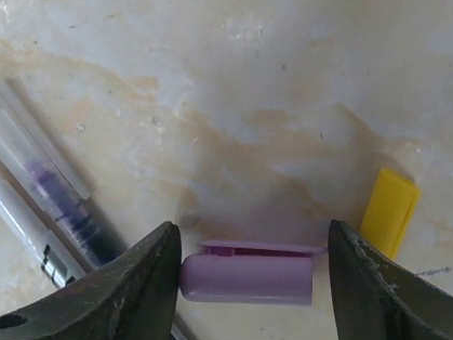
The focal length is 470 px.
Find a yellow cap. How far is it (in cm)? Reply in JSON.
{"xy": [396, 194], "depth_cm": 13.6}
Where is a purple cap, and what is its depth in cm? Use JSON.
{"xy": [245, 271], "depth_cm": 13.9}
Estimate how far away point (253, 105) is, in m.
0.139
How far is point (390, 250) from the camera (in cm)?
14.6
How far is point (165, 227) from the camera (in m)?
0.133
